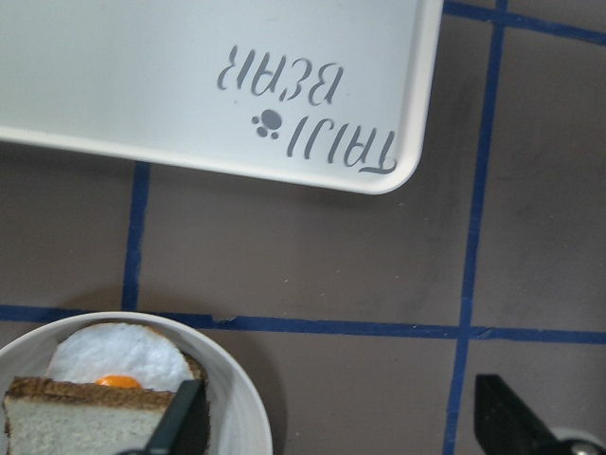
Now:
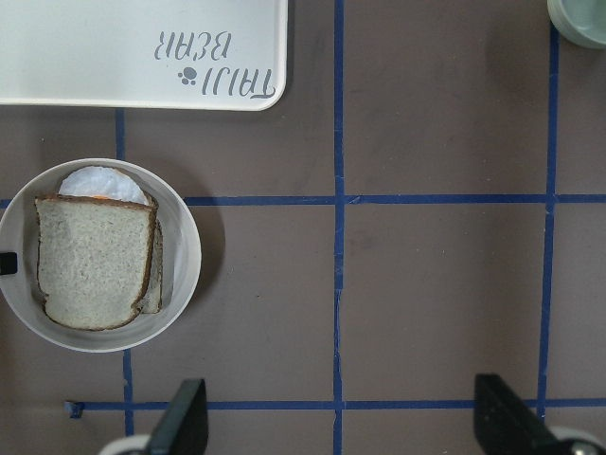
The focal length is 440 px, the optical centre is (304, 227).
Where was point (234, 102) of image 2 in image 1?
[334, 176]
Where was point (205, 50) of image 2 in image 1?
[301, 88]
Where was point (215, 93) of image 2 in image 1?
[307, 157]
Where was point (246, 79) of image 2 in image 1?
[357, 141]
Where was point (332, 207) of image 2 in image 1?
[453, 342]
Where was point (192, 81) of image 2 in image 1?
[274, 134]
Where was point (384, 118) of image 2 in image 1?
[534, 223]
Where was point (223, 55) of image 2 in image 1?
[328, 99]
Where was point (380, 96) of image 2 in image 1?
[532, 191]
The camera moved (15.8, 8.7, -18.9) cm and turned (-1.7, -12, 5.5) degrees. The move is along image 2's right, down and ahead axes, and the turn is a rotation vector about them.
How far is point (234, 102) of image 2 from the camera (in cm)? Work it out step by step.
Match in image 1: (334, 176)
Lens distortion: small
With the camera's turn undone = (334, 176) rotated by (1.7, 12, -5.5) degrees = (424, 153)
Disparity in x = 424 − 234 = 190 px
Pixels from centre = 424 − 304 = 120 px
Depth = (focal length × move right − pixels from centre × move ahead) ÷ disparity = (440 × 15.8 − 120 × (-18.9)) ÷ 190 = (6952 − (-2268)) ÷ 190 = 9220 ÷ 190 = 48.5 cm
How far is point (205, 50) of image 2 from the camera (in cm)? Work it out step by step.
Match in image 1: (301, 88)
Lens distortion: small
With the camera's turn undone = (301, 88) rotated by (1.7, 12, -5.5) degrees = (380, 67)
Disparity in x = 380 − 205 = 175 px
Pixels from centre = 380 − 304 = 76 px
Depth = (focal length × move right − pixels from centre × move ahead) ÷ disparity = (440 × 15.8 − 76 × (-18.9)) ÷ 175 = (6952 − (-1436.4)) ÷ 175 = 8388.4 ÷ 175 = 47.9 cm
